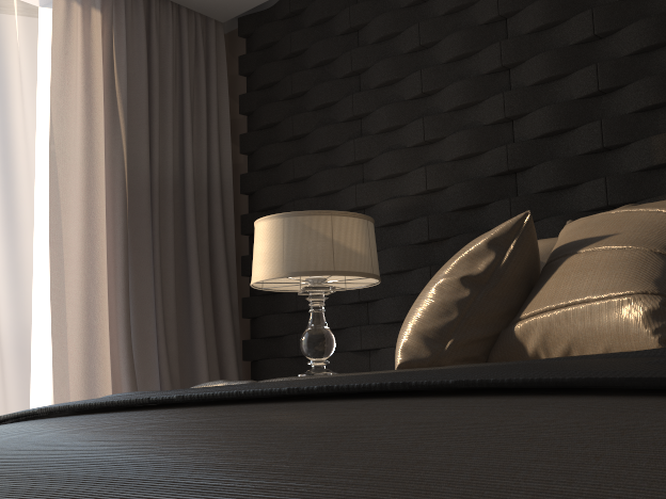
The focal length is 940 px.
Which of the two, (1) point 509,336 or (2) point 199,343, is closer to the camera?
(1) point 509,336

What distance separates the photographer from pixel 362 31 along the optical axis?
4.08 meters

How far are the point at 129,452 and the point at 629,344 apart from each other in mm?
1034

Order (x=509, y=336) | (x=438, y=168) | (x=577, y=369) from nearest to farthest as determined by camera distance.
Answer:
(x=577, y=369), (x=509, y=336), (x=438, y=168)

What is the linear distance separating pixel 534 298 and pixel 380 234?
6.09ft

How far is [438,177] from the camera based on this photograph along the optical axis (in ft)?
11.9

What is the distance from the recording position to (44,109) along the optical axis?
13.0ft

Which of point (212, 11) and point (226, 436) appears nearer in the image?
point (226, 436)

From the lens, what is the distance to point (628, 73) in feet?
10.0

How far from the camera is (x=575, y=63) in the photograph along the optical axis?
127 inches

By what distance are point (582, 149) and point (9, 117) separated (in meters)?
2.22

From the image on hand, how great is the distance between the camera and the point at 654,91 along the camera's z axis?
9.69ft

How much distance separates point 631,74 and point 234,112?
7.57ft

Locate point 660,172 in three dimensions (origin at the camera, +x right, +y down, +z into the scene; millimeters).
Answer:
(1057, -250, 2957)

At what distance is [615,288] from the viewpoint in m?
1.84

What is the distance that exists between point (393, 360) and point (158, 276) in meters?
1.15

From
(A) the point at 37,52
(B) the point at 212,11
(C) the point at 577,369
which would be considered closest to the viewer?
(C) the point at 577,369

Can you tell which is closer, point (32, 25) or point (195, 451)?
point (195, 451)

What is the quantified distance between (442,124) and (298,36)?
40.8 inches

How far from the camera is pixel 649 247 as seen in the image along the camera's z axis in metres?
1.87

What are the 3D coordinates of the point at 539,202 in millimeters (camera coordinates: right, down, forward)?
(733, -169, 3284)

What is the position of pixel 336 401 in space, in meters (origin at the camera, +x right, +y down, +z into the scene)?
(0.00, 0.18, 1.13)

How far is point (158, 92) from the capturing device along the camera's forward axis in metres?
4.36
